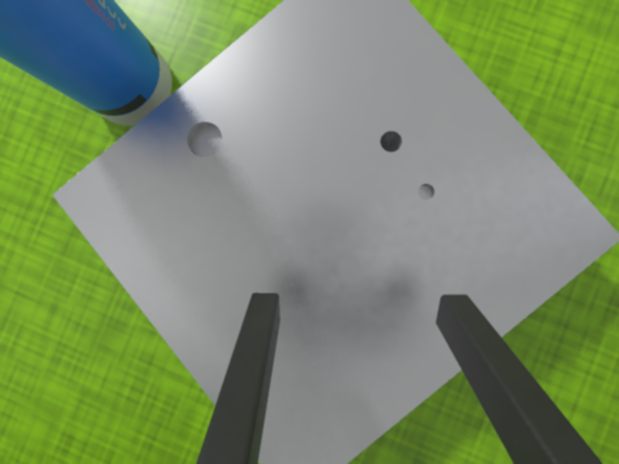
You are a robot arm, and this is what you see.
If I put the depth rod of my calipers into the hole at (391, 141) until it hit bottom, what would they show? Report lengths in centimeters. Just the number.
2
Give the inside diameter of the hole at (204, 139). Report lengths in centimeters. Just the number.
2
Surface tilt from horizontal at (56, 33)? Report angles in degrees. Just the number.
90
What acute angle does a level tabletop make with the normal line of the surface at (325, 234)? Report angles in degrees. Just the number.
90
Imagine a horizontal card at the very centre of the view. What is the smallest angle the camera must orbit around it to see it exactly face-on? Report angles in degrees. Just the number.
3
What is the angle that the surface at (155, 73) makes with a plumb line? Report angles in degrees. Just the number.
1
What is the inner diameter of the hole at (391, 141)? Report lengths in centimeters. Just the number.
1
